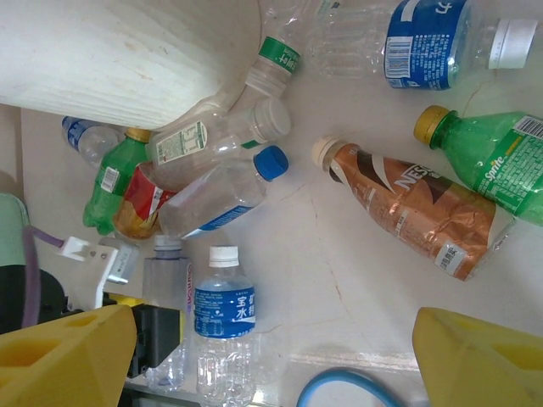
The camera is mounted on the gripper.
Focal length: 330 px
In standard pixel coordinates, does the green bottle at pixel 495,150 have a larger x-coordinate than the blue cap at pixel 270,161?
Yes
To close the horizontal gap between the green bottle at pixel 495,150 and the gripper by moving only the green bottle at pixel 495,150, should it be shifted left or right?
Left
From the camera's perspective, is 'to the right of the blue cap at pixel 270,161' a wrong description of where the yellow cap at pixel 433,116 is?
No
